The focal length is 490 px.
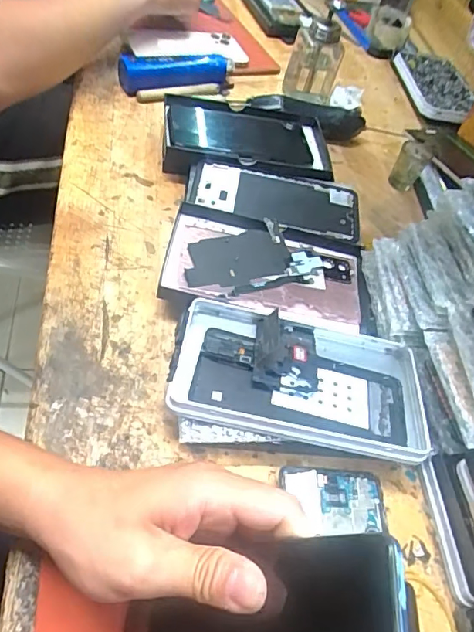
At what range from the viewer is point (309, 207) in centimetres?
47.1

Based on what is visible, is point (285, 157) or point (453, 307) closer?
point (453, 307)

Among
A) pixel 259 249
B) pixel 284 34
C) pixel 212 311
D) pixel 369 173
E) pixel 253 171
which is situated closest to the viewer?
pixel 212 311

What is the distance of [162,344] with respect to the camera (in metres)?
0.392

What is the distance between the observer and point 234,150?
0.503m

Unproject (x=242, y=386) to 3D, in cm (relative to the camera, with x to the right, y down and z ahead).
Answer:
(0.4, 5.0, 35.0)

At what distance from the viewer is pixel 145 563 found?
0.219 m

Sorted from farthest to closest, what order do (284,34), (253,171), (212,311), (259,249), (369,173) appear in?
(284,34) → (369,173) → (253,171) → (259,249) → (212,311)

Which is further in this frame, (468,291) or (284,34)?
(284,34)

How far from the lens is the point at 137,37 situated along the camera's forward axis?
617 mm

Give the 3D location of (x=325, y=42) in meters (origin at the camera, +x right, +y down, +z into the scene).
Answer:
(0.102, -0.314, 0.568)

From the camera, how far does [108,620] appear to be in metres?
0.271

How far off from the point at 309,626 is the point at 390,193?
1.571ft

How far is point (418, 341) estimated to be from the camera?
384mm

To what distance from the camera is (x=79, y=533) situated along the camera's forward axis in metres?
0.229

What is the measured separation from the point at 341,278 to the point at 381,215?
0.142m

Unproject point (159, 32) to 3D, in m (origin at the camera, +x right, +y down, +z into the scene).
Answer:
(-0.097, -0.354, 0.618)

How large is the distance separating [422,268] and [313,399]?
136mm

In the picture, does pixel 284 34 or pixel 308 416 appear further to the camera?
pixel 284 34

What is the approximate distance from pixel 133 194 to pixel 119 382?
0.209 meters

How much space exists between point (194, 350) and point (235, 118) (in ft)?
0.924

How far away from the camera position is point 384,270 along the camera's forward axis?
41.3 centimetres

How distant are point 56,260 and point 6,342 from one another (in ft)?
2.787
